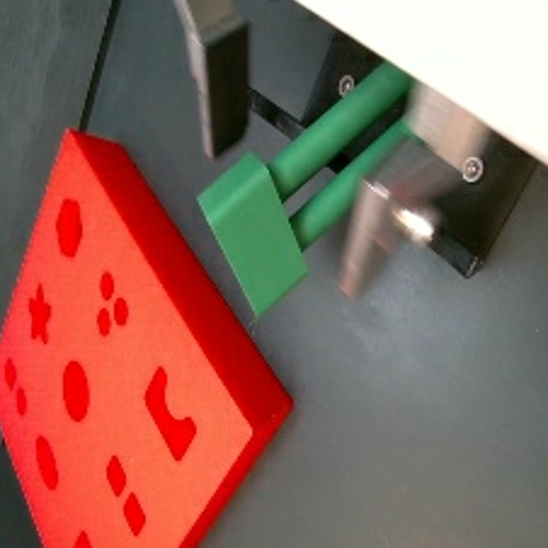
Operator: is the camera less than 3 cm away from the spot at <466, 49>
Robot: nope
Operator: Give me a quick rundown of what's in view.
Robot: A thick red board with holes of different shapes lies on a dark grey surface at the lower left. Near the top, a green part with two round prongs and a rectangular block end sits between the gripper's fingers. A black plate with screws is behind it, and a white panel covers the upper right corner.
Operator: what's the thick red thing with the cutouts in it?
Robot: It looks like a shape-sorting or peg-insertion board with variously shaped holes.
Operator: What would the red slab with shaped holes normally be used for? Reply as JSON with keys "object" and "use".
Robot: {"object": "red board with shaped holes", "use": "inserting matching pegs or shaped pieces into the holes"}
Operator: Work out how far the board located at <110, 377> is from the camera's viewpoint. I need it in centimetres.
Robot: About 26.8 cm from the camera.
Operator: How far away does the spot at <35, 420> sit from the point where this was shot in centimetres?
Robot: Its depth is about 32.1 cm.
